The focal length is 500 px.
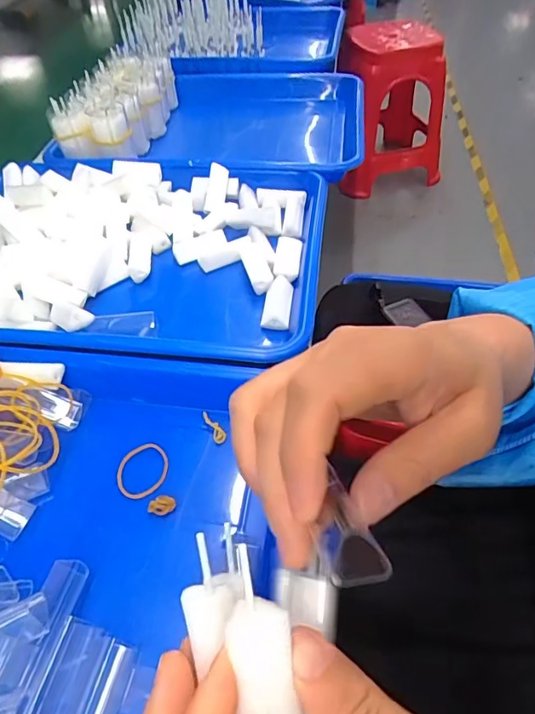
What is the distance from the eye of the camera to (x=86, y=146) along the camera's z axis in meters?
0.513

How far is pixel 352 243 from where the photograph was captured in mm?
1873

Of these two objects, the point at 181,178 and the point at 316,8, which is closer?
the point at 181,178

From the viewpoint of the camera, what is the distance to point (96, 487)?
293mm

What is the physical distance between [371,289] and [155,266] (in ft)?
1.330

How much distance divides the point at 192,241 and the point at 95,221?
0.301 ft

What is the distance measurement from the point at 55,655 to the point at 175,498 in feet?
0.295

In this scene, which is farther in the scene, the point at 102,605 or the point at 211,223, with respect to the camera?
the point at 211,223

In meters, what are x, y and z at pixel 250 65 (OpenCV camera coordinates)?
(-0.025, -0.414, 0.706)

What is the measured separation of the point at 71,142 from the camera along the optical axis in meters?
0.512

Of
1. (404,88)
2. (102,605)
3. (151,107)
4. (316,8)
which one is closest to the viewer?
(102,605)

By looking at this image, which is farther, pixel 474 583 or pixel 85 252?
pixel 85 252

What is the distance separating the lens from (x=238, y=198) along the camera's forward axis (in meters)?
0.480

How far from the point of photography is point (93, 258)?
0.418 m

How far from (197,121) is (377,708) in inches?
27.06

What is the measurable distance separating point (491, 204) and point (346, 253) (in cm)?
55.0

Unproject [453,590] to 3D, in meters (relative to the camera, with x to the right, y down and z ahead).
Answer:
(0.113, 0.142, 0.302)

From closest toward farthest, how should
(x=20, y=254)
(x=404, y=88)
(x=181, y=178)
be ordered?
(x=20, y=254)
(x=181, y=178)
(x=404, y=88)

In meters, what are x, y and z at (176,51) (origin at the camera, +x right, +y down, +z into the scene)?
(-0.141, -0.476, 0.775)

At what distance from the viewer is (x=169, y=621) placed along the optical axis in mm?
239

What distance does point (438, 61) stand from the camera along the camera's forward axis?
1.713 meters

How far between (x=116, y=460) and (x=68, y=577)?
0.243 ft

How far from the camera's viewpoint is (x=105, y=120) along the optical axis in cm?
49.4
